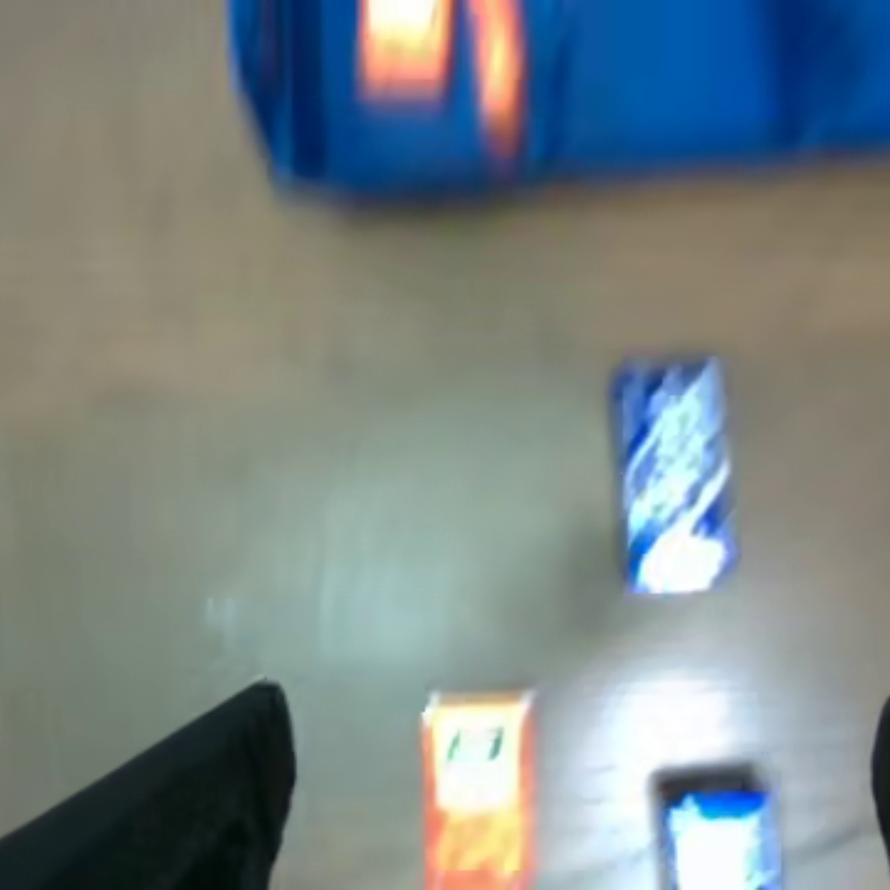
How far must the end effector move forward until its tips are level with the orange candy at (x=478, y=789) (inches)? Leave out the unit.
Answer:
4.9
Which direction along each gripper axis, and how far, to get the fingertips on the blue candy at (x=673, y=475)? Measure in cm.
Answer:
right 2.5; down 5.7; forward 17.2
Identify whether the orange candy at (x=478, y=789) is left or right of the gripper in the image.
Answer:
left
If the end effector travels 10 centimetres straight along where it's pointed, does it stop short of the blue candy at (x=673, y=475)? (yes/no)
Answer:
Yes
